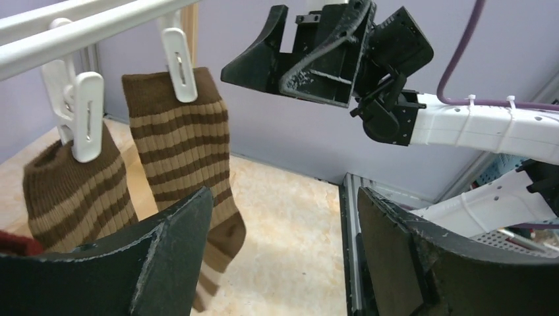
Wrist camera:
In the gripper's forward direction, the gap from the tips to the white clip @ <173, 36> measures 3.6 inches.
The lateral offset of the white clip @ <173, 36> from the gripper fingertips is 2.7 inches to the left.
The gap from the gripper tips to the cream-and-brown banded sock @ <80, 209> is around 4.7 inches.
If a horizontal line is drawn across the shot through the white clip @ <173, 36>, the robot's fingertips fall below it.
